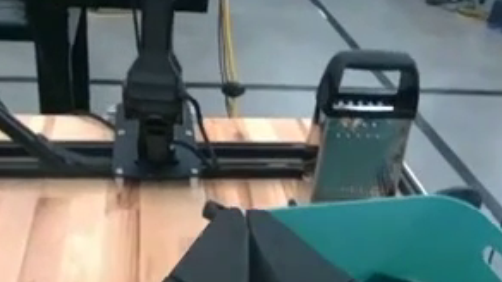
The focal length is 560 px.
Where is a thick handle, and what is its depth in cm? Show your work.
Pixel: (353, 59)
Edges: (320, 85), (417, 83)
Size in pixels = √((417 − 320)² + (85 − 83)²) = 97 px
Actual size ≈ 11.4 cm
Distance = focal length × actual size ÷ size in pixels = 560 × 11.4 ÷ 97 = 65.8 cm
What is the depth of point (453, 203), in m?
0.611
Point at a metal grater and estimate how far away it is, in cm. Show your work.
Pixel: (361, 117)
Edges: (316, 125), (407, 128)
Size in pixels = √((407 − 316)² + (128 − 125)²) = 91 px
Actual size ≈ 11.1 cm
Distance = focal length × actual size ÷ size in pixels = 560 × 11.1 ÷ 91 = 68.3 cm
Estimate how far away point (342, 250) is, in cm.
60.9
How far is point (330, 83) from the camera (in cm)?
64.7
